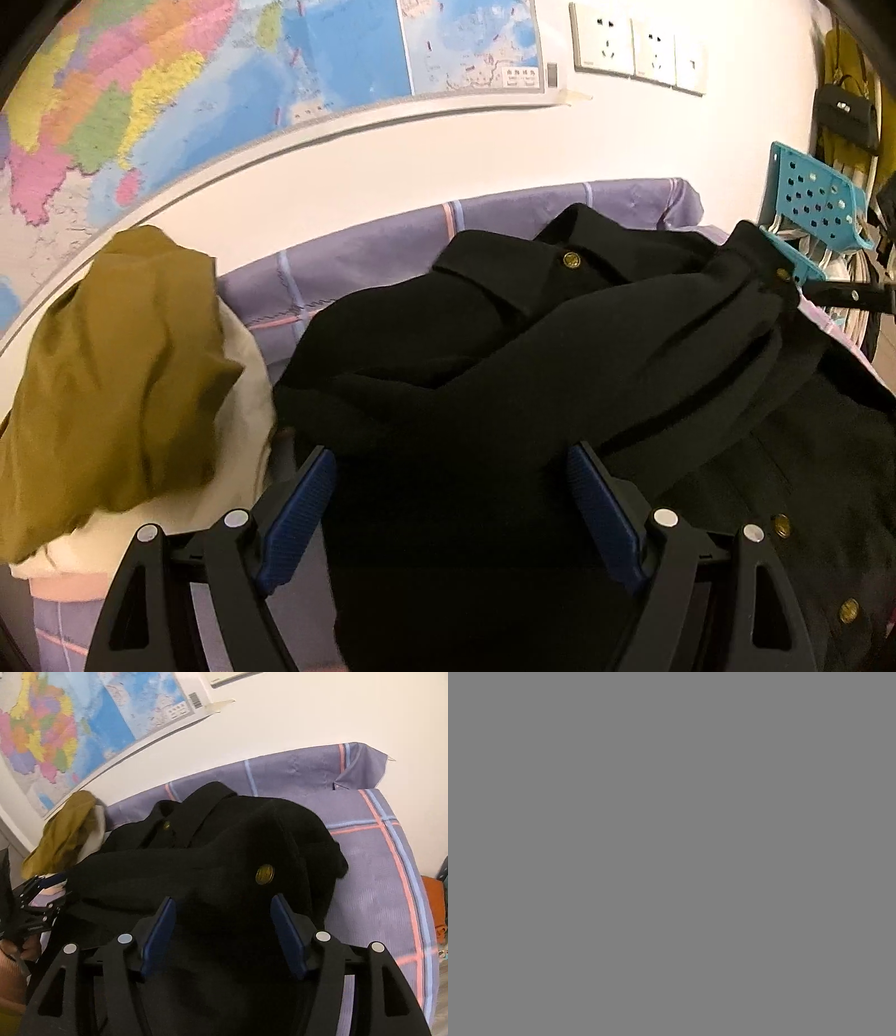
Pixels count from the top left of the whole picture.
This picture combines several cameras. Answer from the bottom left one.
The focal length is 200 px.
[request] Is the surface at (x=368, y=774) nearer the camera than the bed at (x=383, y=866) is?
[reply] No.
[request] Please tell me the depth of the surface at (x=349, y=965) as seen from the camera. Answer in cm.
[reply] Roughly 6cm.
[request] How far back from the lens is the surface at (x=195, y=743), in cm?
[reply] Roughly 31cm.
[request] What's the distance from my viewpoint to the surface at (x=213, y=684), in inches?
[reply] Roughly 8in.
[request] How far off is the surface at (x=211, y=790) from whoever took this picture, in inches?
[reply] Roughly 11in.
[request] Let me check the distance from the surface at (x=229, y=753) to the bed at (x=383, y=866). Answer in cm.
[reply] Roughly 28cm.
